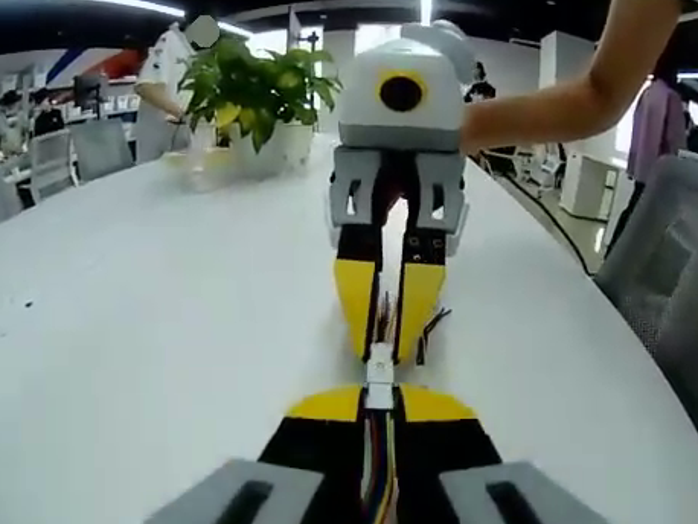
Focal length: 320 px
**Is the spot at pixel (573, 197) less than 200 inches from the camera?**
Yes

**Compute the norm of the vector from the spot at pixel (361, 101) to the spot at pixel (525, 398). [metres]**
0.204 metres

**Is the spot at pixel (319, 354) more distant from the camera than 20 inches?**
No

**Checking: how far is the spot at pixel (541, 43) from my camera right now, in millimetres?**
4003 millimetres

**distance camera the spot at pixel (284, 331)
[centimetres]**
23.3 centimetres

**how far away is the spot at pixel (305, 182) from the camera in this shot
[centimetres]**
65.5 centimetres

